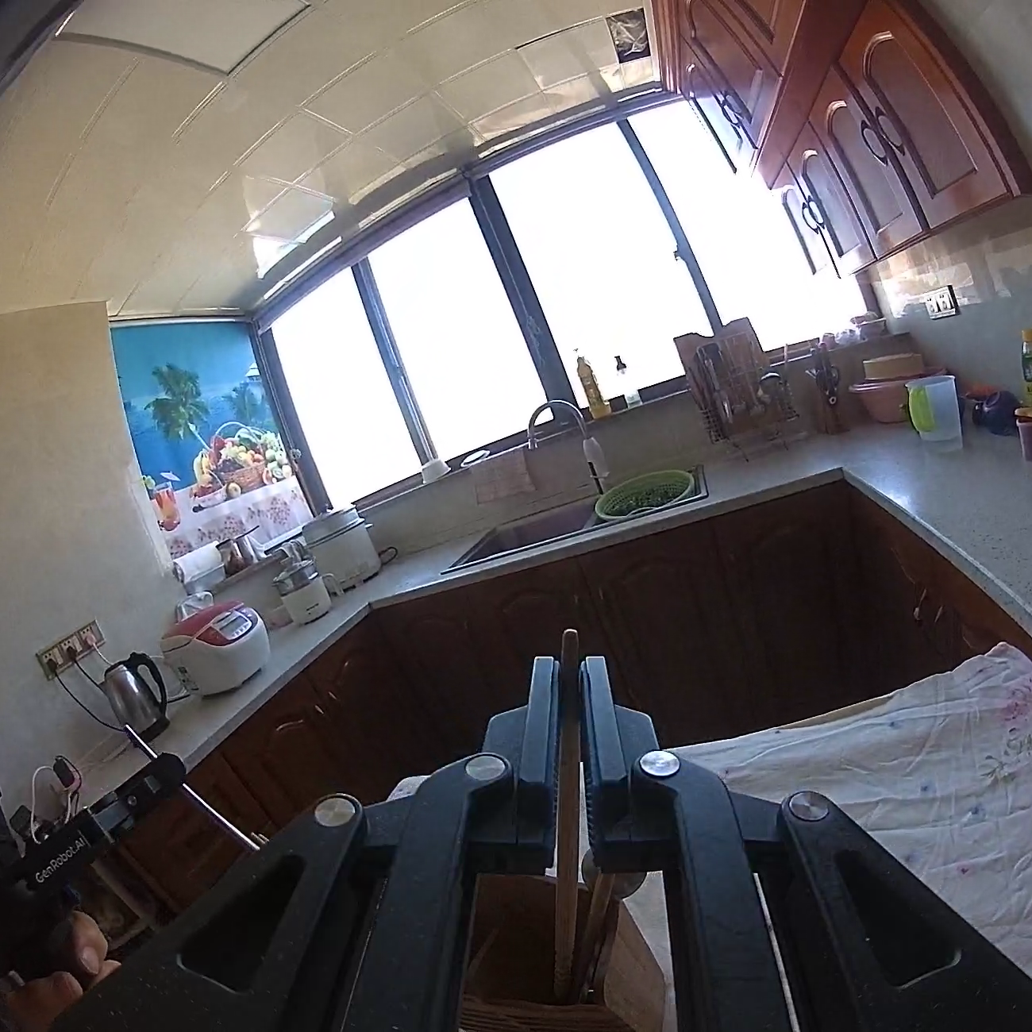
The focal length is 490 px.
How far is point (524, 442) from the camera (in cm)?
188.7
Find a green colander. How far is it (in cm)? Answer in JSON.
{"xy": [645, 493], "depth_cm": 140.2}
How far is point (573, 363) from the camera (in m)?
1.804
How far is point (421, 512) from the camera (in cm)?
197.8
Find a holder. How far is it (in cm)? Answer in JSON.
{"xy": [521, 953], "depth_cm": 20.0}
